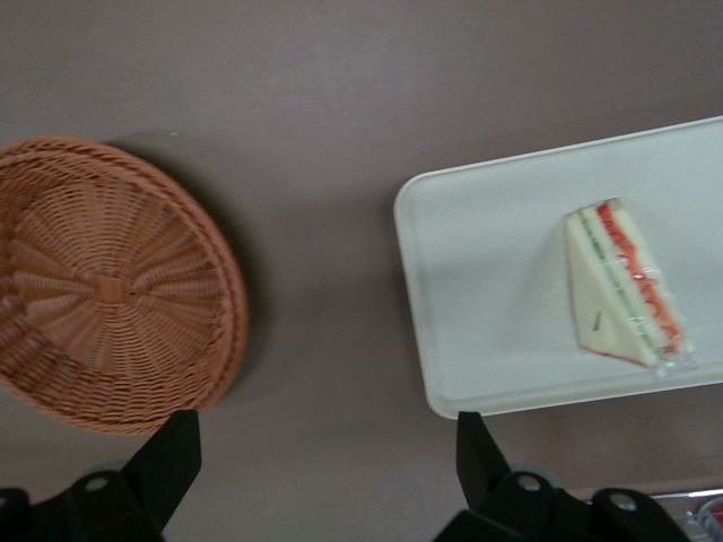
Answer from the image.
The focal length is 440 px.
At which pixel can you see the reddish-brown wicker basket, and how far away, in mm?
x=106, y=287, 437 millimeters

Find a cream tray and give the pixel.
x=475, y=271

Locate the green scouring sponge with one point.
Green scouring sponge not visible.

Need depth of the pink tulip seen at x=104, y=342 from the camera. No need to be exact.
Not visible.

Quick one: depth of the sandwich seen at x=623, y=296? No need to be exact.
~359 millimeters.

